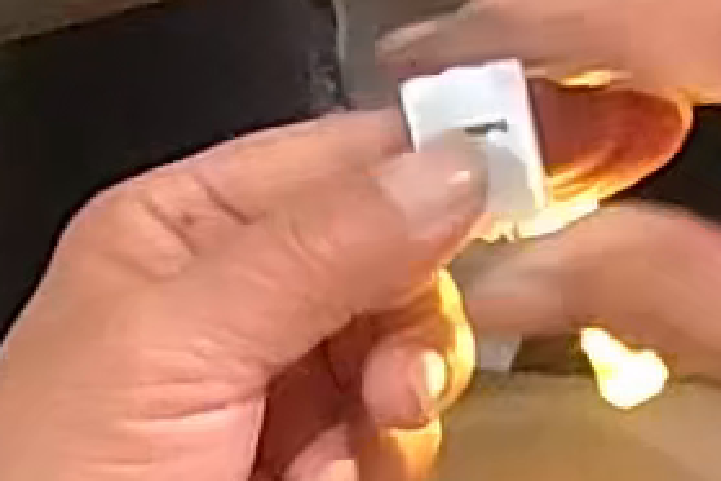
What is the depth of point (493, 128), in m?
0.256
